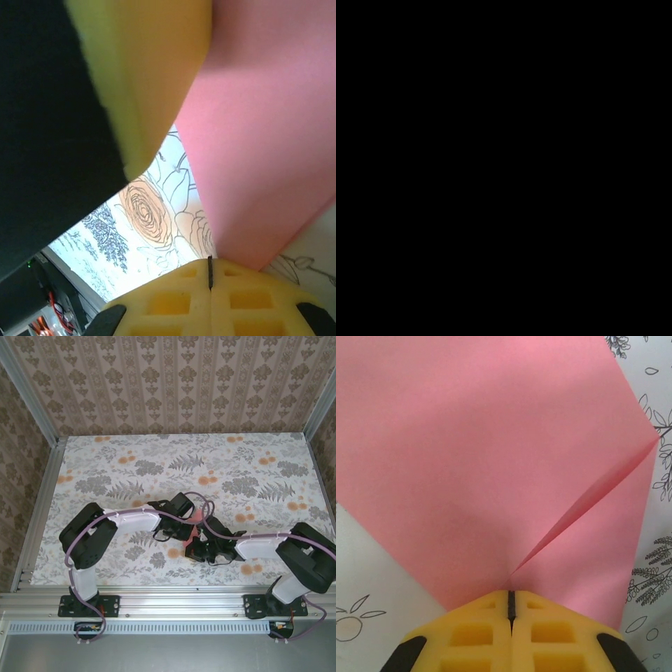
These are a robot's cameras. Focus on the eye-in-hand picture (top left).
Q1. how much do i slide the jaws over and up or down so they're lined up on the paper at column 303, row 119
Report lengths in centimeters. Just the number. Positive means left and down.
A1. -1.8, -5.7

